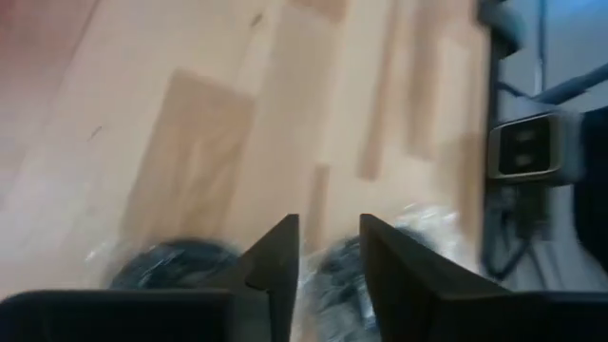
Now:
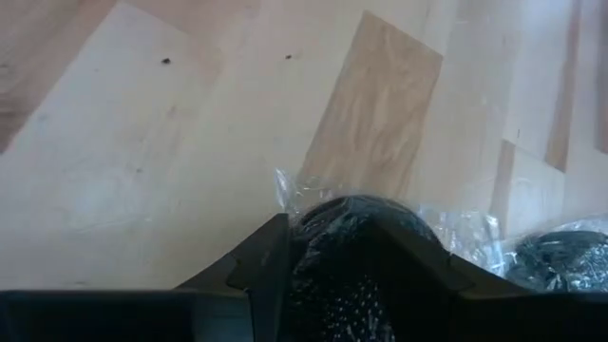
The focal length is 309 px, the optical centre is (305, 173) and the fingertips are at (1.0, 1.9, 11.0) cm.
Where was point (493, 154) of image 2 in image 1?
[307, 181]
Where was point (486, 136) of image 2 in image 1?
[301, 165]
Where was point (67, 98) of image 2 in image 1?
out of view
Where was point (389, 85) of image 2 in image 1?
[202, 138]
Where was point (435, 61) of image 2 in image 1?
[248, 105]
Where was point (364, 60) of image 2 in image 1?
[175, 119]
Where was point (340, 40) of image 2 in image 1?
[149, 104]
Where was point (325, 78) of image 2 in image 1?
[136, 143]
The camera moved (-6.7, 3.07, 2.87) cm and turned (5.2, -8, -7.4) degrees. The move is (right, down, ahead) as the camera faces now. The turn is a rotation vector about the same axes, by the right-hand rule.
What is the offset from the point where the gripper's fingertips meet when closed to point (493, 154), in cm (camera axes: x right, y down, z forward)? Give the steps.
Match in image 1: (307, 181)
Lens distortion: small
Corrected for the turn = (307, 181) rotated by (-5.2, 8, 7.4) degrees = (348, 212)
Shift in x = 348 - 493 = -145 px
Pixels from centre = 348 - 305 = 43 px
Depth = (focal length * move right - pixels from centre * move ahead) / shift = (309 * (-6.7) - 43 * 2.87) / (-145) = (-2070.3 - 123.41) / (-145) = -2193.71 / (-145) = 15.1 cm
Right of the camera = (x - centre x) * depth / focal length = (493 - 305) * 15.1 / 309 = 9.2 cm
Down from the camera = (y - centre y) * depth / focal length = (154 - 173) * 15.1 / 309 = -0.9 cm
Offset = (right, down, depth) - fingertips = (9.2, -0.9, 15.1) - (1.0, 1.9, 11.0) = (8.2, -2.8, 4.1) cm
Would closing now pinch that exact spot? no
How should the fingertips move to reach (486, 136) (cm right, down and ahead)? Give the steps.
Match in image 1: (301, 165)
Lens distortion: small
Corrected for the turn = (301, 165) rotated by (-5.2, 8, 7.4) degrees = (344, 195)
Shift in x = 344 - 486 = -142 px
Pixels from centre = 344 - 305 = 39 px
Depth = (focal length * move right - pixels from centre * move ahead) / shift = (309 * (-6.7) - 39 * 2.87) / (-142) = (-2070.3 - 111.93) / (-142) = -2182.23 / (-142) = 15.4 cm
Right of the camera = (x - centre x) * depth / focal length = (486 - 305) * 15.4 / 309 = 9.0 cm
Down from the camera = (y - centre y) * depth / focal length = (136 - 173) * 15.4 / 309 = -1.8 cm
Offset = (right, down, depth) - fingertips = (9.0, -1.8, 15.4) - (1.0, 1.9, 11.0) = (8.0, -3.7, 4.4) cm
Would closing now pinch that exact spot? no
